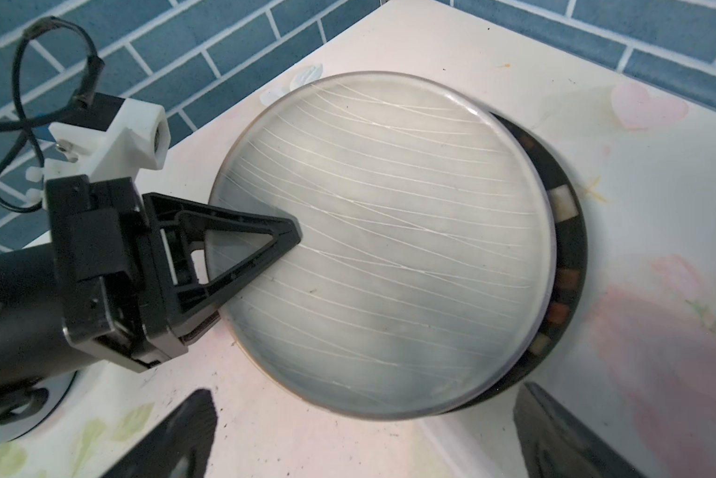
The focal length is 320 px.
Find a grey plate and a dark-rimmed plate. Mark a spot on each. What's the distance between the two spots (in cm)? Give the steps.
Grey plate: pixel (388, 244), depth: about 20.4 cm
Dark-rimmed plate: pixel (568, 228), depth: about 19.3 cm
Offset across the image: about 10.9 cm
Depth offset = 20.4 - 19.3 = 1.1 cm
Total distance = sqrt(offset across the image^2 + depth offset^2) = sqrt(10.9^2 + 1.1^2) = 11.0 cm
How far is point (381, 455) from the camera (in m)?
0.177
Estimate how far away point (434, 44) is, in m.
0.354
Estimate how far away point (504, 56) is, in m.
0.319
